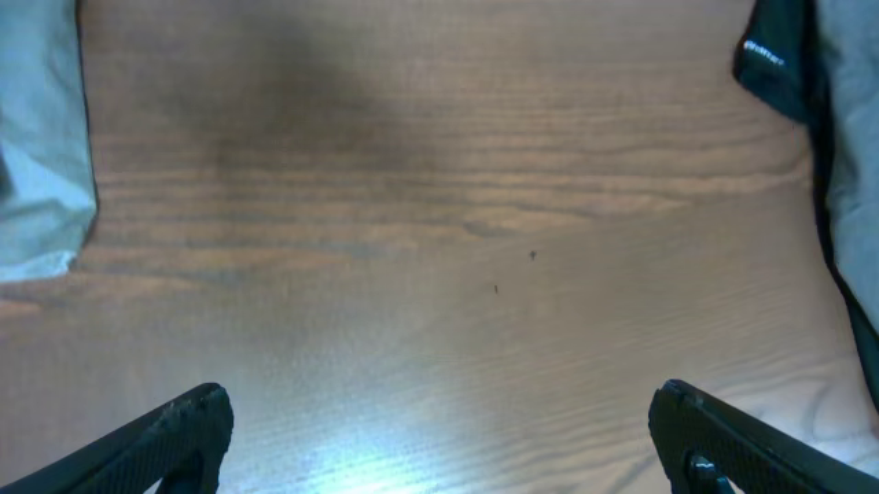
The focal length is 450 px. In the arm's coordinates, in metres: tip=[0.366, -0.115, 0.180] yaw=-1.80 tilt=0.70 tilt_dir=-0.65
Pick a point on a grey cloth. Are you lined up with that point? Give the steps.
Grey cloth: pixel (47, 184)
Spot straight below the gripper: (339, 352)
Offset right in the image ≈ -0.153 m
Offset up in the image ≈ 0.085 m
Image right, in the arm's axes = (cos(yaw), sin(yaw)) = (cos(-1.80), sin(-1.80)) = (-0.227, -0.974)
Image up, in the arm's axes = (-sin(yaw), cos(yaw)) = (0.974, -0.227)
Move = offset right × image right + offset up × image up = -0.153 × (-0.227, -0.974) + 0.085 × (0.974, -0.227) = (0.118, 0.130) m
Goal = tip + move = (0.366, -0.115) + (0.118, 0.130) = (0.484, 0.015) m
Length of the move = √(0.118² + 0.130²) = 0.176 m
Lined up (within 0.02 m)? 0.176 ≥ 0.02, so no
